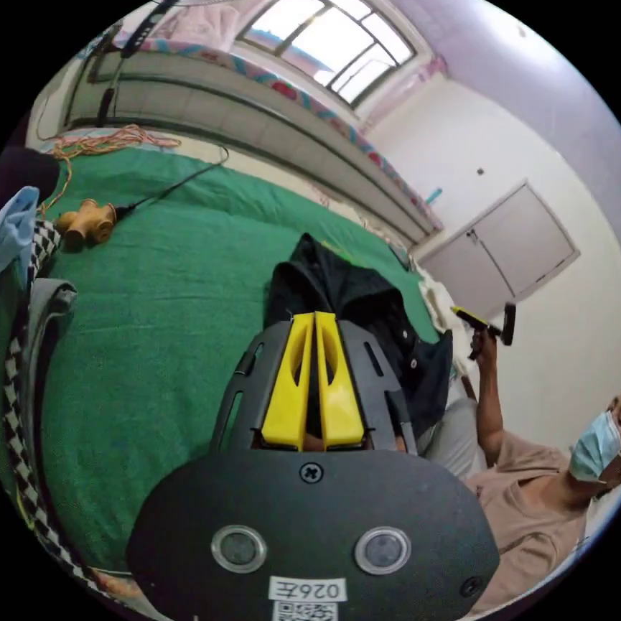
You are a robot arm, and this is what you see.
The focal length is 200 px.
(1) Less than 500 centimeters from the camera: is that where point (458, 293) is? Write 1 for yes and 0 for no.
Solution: 1
